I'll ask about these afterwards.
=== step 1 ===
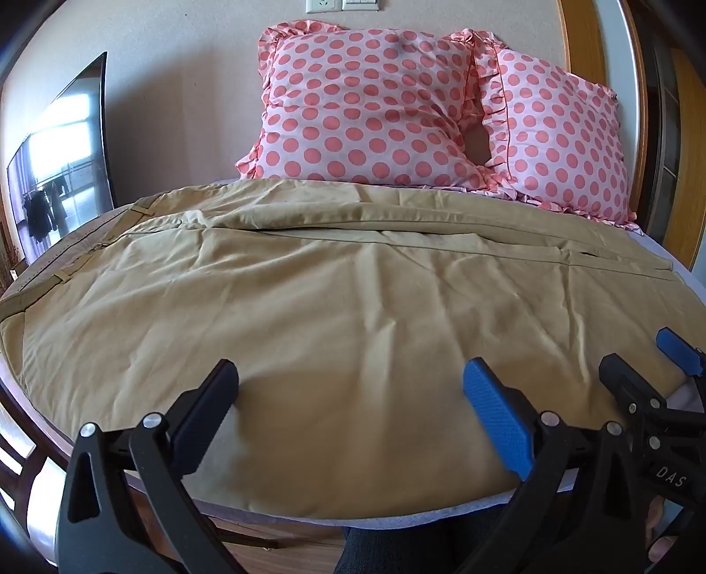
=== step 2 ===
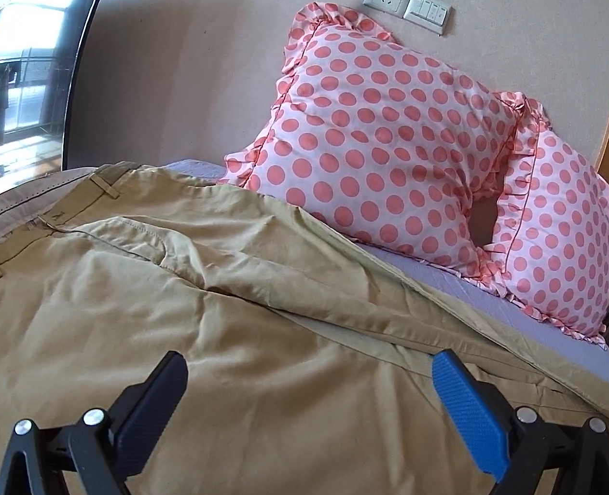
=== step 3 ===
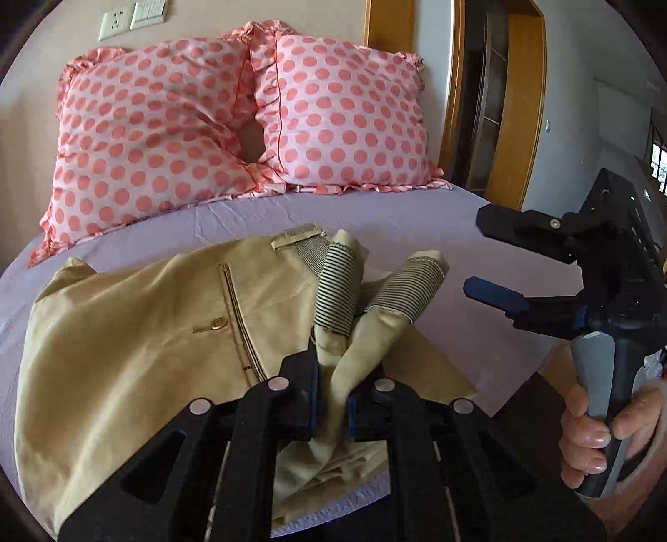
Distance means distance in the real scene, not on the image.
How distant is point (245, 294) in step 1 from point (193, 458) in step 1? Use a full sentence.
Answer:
distance from point (193, 458) in step 1 to point (245, 294) in step 1 is roughly 4.6 in
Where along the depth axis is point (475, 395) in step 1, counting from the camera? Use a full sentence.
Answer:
From where the picture was taken, point (475, 395) in step 1 is about 3.8 in away.
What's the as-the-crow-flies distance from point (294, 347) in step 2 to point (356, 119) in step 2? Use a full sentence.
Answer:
The distance of point (294, 347) in step 2 from point (356, 119) in step 2 is about 14.3 in.
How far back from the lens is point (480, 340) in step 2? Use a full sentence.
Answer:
The camera sees point (480, 340) in step 2 at a depth of 10.5 in.
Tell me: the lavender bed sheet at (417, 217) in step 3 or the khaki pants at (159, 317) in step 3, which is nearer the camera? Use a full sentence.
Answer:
Between the khaki pants at (159, 317) in step 3 and the lavender bed sheet at (417, 217) in step 3, the nearer to the camera turns out to be the khaki pants.
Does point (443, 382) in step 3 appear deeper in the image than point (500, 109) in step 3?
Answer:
No
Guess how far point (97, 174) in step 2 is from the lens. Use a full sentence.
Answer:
The photo places point (97, 174) in step 2 at a depth of 11.9 in.
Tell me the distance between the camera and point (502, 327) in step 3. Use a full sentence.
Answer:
In camera coordinates, point (502, 327) in step 3 has a depth of 7.8 in.
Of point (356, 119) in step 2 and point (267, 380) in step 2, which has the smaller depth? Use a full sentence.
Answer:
In the depth comparison of point (356, 119) in step 2 and point (267, 380) in step 2, the closer one is point (267, 380) in step 2.
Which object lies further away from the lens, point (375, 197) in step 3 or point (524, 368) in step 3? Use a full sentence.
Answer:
Depth comparison of point (375, 197) in step 3 and point (524, 368) in step 3: the farther is point (375, 197) in step 3.
